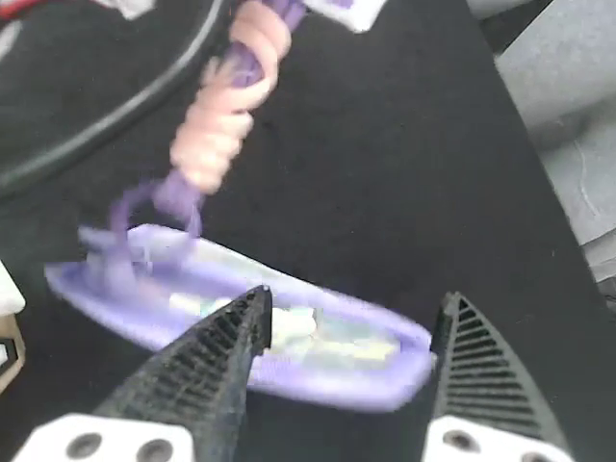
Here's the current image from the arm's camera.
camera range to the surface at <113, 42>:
0.36 m
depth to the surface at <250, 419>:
0.34 m
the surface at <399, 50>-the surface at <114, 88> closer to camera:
the surface at <114, 88>
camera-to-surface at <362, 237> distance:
0.40 m
